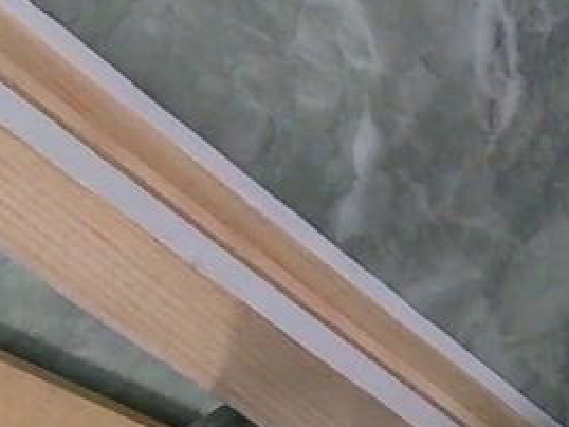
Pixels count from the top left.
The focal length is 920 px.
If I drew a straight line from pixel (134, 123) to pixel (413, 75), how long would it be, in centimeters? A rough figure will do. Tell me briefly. The direct distance between pixel (134, 123) and pixel (413, 75) works out to 4 centimeters.
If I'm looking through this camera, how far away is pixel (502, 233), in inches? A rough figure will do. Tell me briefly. Looking through the camera, pixel (502, 233) is about 5 inches away.
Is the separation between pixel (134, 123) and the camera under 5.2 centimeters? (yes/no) No
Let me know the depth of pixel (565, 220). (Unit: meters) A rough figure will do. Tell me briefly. From where the picture was taken, pixel (565, 220) is about 0.13 meters away.
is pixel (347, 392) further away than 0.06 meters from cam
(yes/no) Yes
